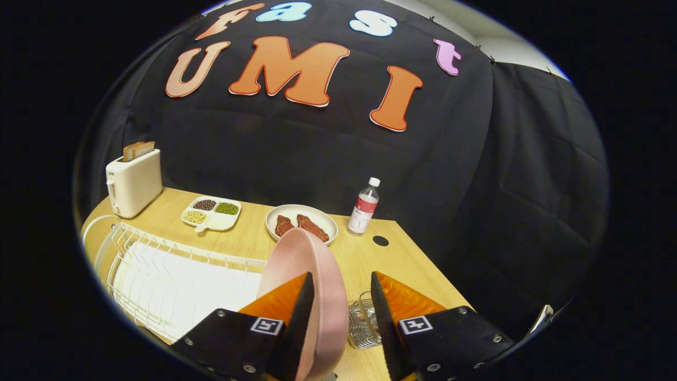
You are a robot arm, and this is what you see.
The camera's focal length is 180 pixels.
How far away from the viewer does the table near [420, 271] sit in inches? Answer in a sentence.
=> The table near [420, 271] is at a depth of 16.2 inches.
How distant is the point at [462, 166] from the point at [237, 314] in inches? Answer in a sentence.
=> Between the point at [237, 314] and the point at [462, 166], the distance is 35.5 inches.
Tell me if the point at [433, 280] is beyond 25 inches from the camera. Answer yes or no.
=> No
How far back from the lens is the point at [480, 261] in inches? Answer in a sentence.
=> Seen from the camera, the point at [480, 261] lies at a depth of 24.5 inches.
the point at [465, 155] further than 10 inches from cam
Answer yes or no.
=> Yes
